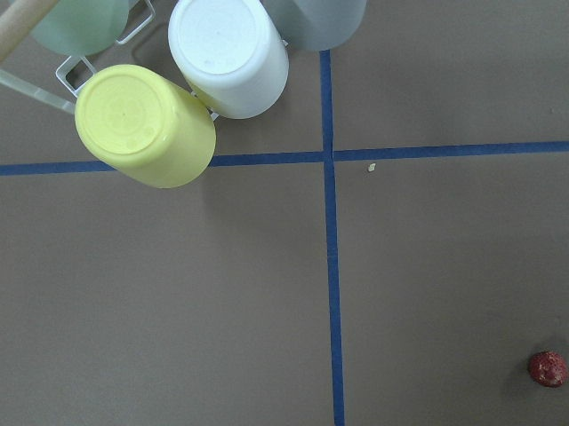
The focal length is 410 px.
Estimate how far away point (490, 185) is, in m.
0.378
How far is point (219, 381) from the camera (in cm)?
38.7
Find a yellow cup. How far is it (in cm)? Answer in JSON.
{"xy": [139, 122], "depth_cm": 22.7}
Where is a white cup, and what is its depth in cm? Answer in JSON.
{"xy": [226, 43], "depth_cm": 22.8}
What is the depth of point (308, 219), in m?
0.383
